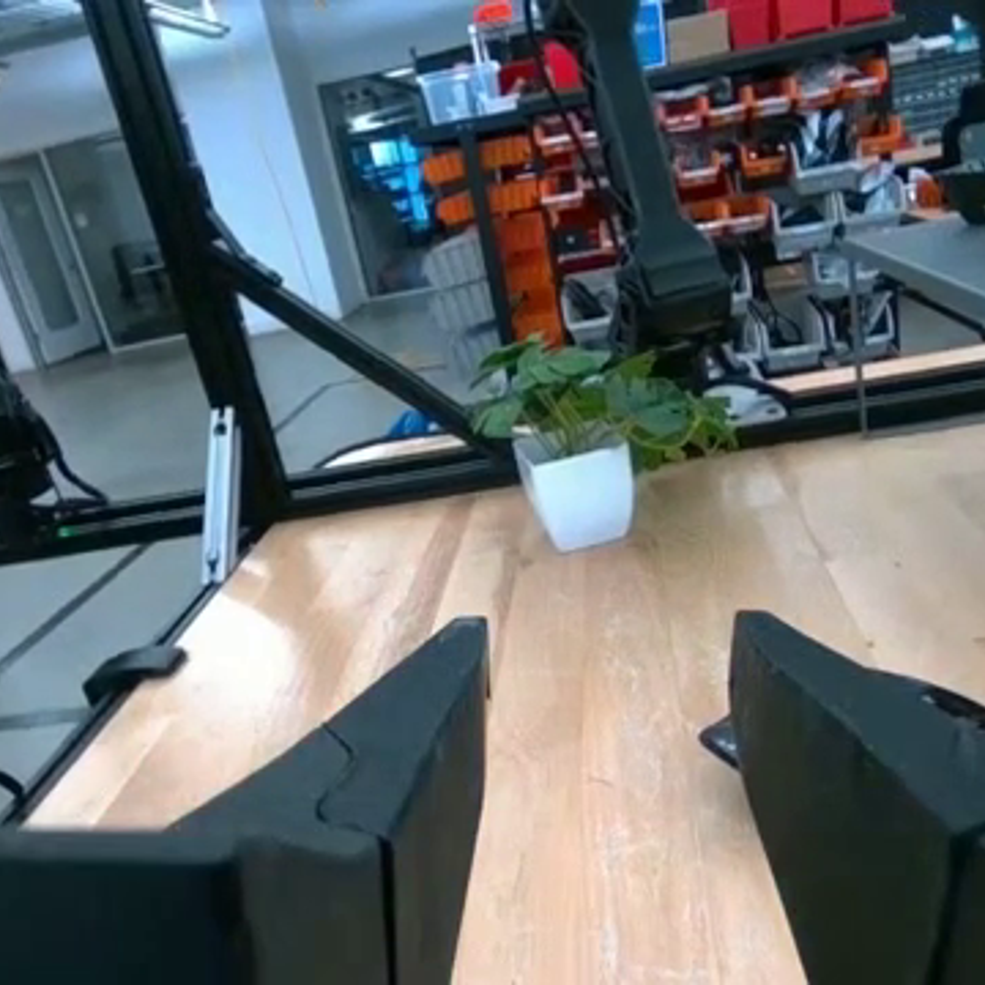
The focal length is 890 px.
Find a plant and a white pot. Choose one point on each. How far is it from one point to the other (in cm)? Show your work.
Plant: at (586, 400), depth ≈ 55.9 cm
White pot: at (581, 488), depth ≈ 55.8 cm
Gap in the image plane ≈ 5.5 cm
Depth gap = 55.9 − 55.8 = 0.1 cm
Distance = √(gap in the image plane² + depth gap²) = √(5.5² + 0.1²) = 5.5 cm
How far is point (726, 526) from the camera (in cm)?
57.2
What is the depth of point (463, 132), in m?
2.49
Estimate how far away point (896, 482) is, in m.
0.58
